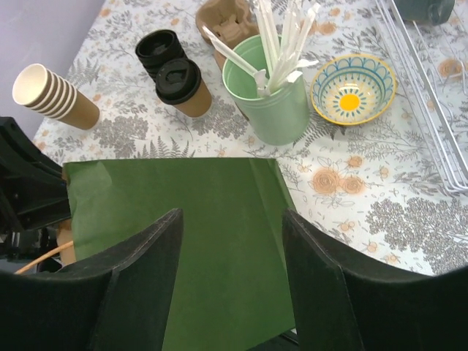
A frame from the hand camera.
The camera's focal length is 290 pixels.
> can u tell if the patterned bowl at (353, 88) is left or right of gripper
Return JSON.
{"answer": "right"}
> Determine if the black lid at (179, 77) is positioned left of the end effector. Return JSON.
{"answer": true}
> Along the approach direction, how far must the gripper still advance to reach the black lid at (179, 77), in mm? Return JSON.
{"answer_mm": 370}
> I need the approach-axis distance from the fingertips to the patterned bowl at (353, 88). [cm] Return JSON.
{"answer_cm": 34.7}
